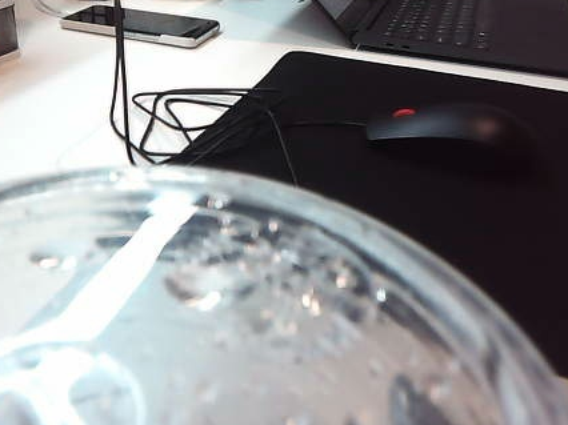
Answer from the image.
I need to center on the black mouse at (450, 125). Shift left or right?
right
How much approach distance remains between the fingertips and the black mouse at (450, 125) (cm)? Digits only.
29
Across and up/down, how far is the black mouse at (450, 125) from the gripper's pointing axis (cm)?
right 16 and down 9
